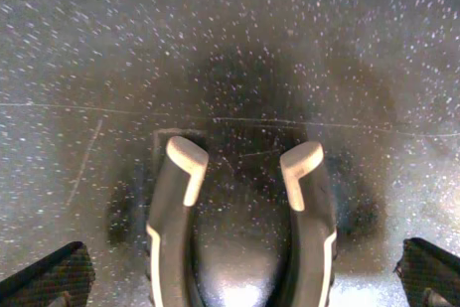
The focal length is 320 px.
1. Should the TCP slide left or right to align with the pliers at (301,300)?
right
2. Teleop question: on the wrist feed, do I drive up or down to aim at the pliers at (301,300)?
down
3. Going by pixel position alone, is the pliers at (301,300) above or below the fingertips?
below
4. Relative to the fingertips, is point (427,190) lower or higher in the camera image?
higher
